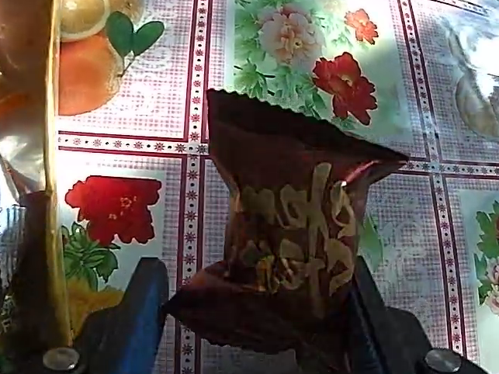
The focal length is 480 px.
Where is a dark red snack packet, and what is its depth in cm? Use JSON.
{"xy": [299, 180], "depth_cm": 10.6}
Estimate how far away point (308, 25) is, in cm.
25.5
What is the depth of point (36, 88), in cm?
20.9
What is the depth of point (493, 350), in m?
0.20
